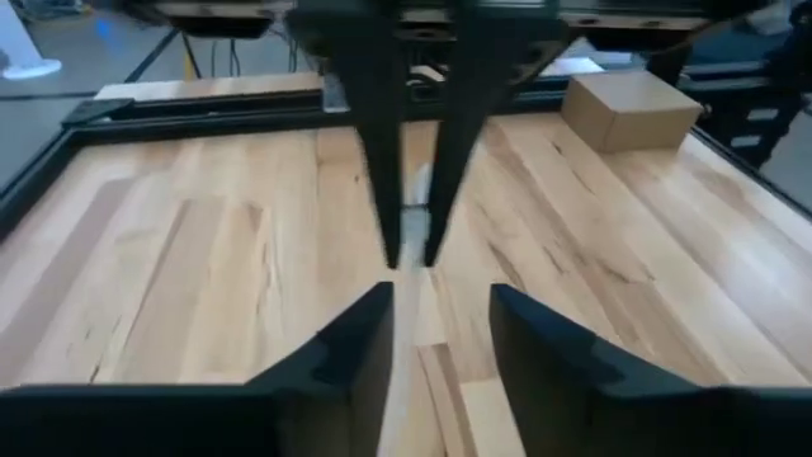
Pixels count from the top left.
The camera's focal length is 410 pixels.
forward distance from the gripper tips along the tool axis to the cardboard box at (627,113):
0.355 metres
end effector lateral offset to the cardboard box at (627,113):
right 0.220 metres
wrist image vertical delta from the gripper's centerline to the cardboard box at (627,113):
up 0.026 metres
